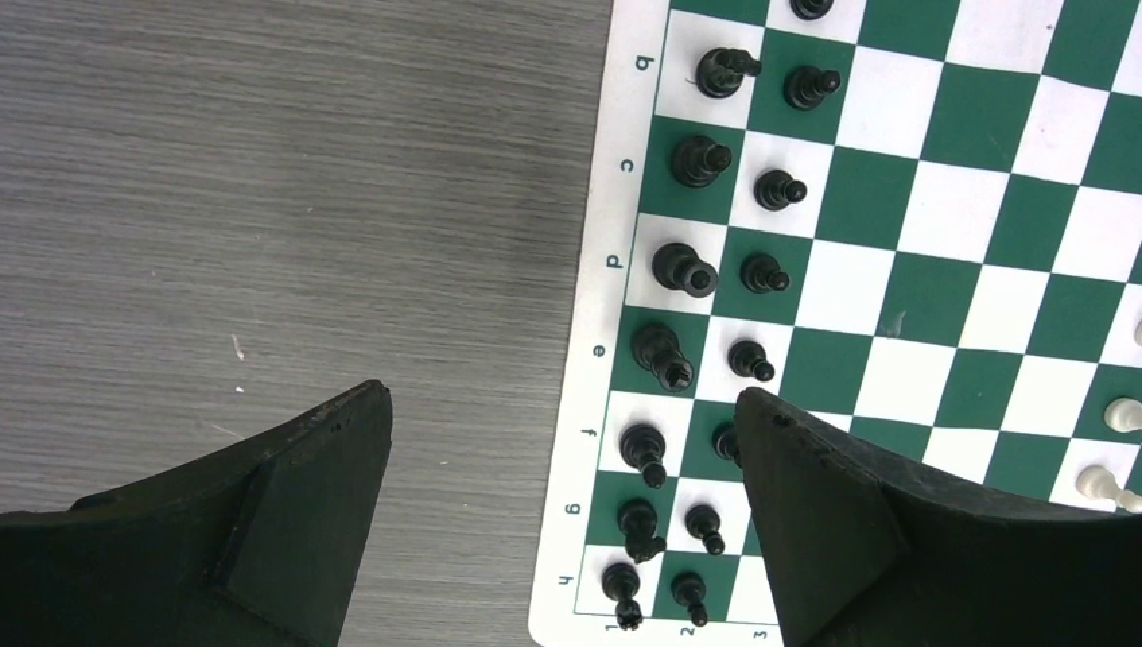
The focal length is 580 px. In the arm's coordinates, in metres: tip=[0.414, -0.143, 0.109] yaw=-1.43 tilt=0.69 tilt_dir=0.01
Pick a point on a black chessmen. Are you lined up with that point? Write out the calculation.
Black chessmen: pixel (683, 272)
Going straight down, the gripper lands at: (541, 330)
Error right in the picture ≈ 0.048 m
Error up in the picture ≈ 0.026 m
Picture right, in the arm's axes = (cos(yaw), sin(yaw)) = (cos(-1.43), sin(-1.43)) = (0.140, -0.990)
Picture up, in the arm's axes = (-sin(yaw), cos(yaw)) = (0.990, 0.140)
Move = error right × picture right + error up × picture up = 0.048 × (0.140, -0.990) + 0.026 × (0.990, 0.140) = (0.032, -0.044) m
New position = tip + move = (0.414, -0.143) + (0.032, -0.044) = (0.446, -0.187) m
Distance to move = √(0.032² + (-0.044)²) = 0.054 m
Lined up (within 0.02 m)? 0.054 ≥ 0.02, so no
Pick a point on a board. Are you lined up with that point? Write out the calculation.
Board: pixel (946, 330)
Going straight down, the gripper lands at: (541, 330)
Error right in the picture ≈ 0.176 m
Error up in the picture ≈ -0.003 m
Picture right, in the arm's axes = (cos(yaw), sin(yaw)) = (cos(-1.43), sin(-1.43)) = (0.140, -0.990)
Picture up, in the arm's axes = (-sin(yaw), cos(yaw)) = (0.990, 0.140)
Move = error right × picture right + error up × picture up = 0.176 × (0.140, -0.990) + (-0.003) × (0.990, 0.140) = (0.022, -0.175) m
New position = tip + move = (0.414, -0.143) + (0.022, -0.175) = (0.436, -0.318) m
Distance to move = √(0.022² + (-0.175)²) = 0.176 m
Lined up (within 0.02 m)? 0.176 ≥ 0.02, so no
